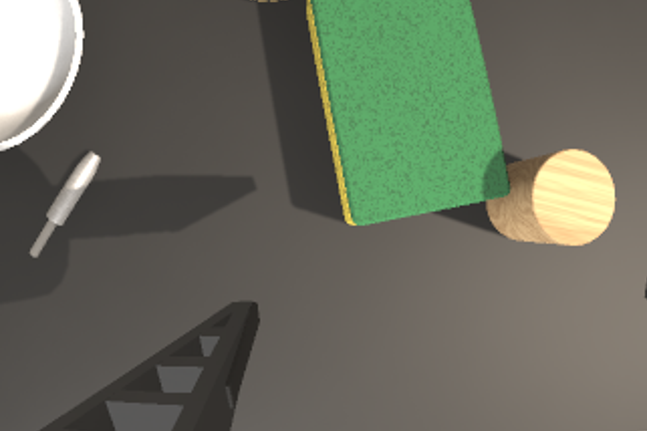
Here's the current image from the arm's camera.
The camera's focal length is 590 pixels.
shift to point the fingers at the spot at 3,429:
Left by 181 mm, down by 110 mm.
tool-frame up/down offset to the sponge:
Up by 26 mm.
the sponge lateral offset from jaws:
Left by 4 mm.
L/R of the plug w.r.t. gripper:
Left.
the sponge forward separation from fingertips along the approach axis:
107 mm.
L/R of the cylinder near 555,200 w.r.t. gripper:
Right.
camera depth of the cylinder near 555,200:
197 mm.
